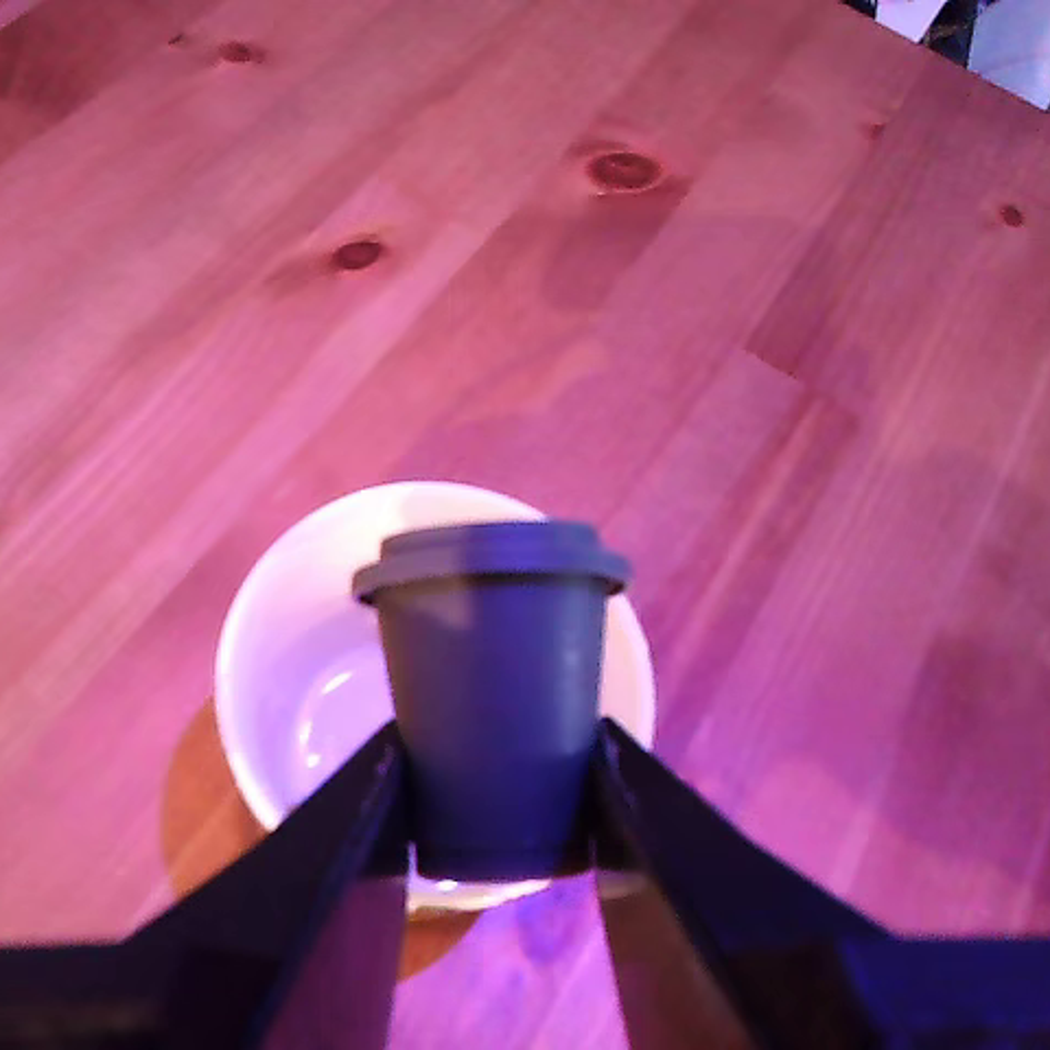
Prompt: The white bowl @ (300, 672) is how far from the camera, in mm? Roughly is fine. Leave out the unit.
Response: 211

